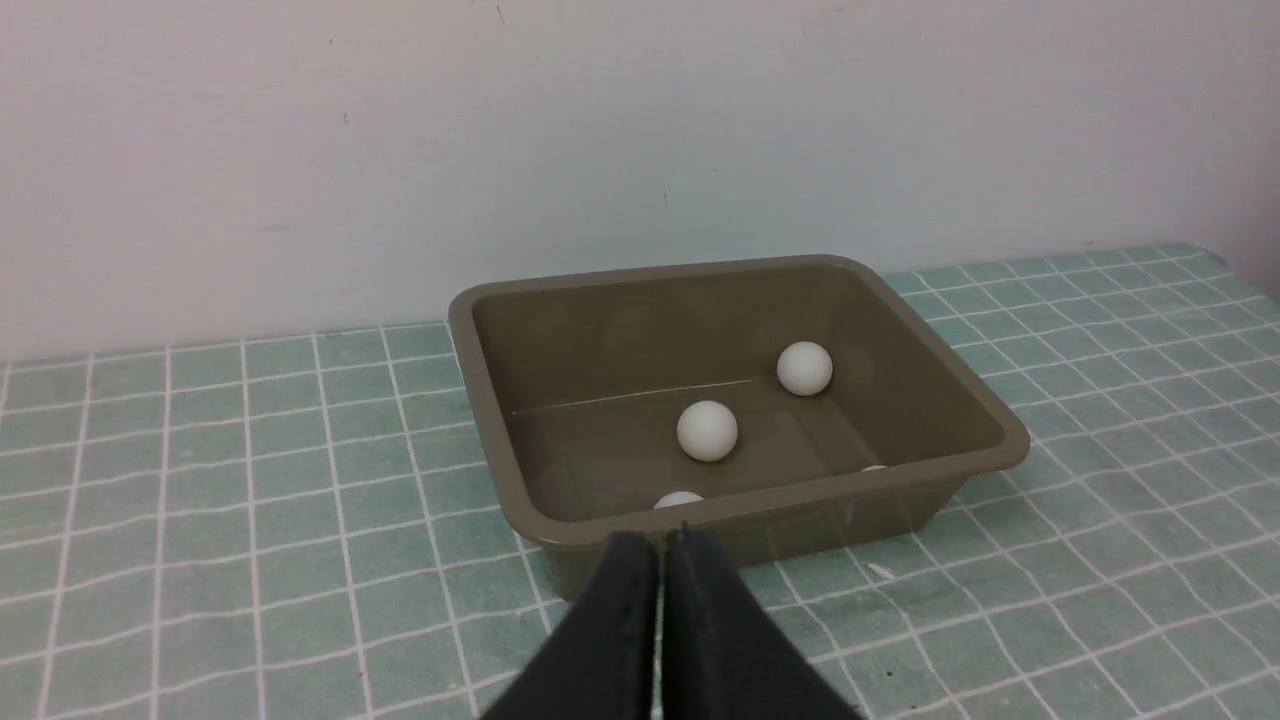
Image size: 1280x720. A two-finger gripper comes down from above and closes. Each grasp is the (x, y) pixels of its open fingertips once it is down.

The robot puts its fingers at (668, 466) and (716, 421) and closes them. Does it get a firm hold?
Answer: Yes

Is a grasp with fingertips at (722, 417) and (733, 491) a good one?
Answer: Yes

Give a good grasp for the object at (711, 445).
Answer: [[653, 438], [755, 458]]

